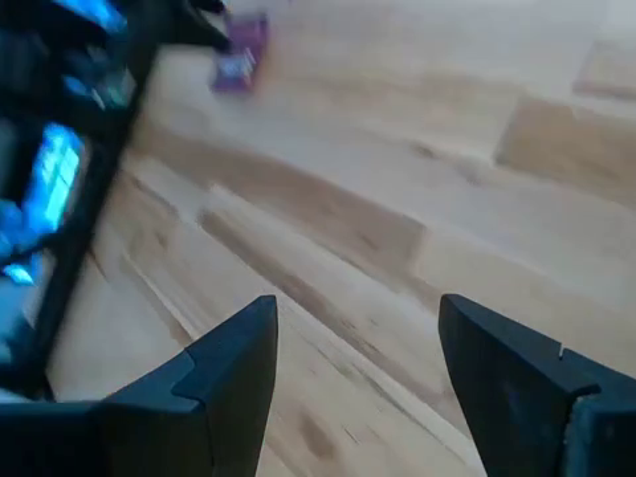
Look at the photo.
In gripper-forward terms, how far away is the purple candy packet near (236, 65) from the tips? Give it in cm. 33.6 centimeters
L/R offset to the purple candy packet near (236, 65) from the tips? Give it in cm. 9.7 centimeters left
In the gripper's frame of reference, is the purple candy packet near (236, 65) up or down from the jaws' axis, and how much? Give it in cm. 6.9 centimeters up
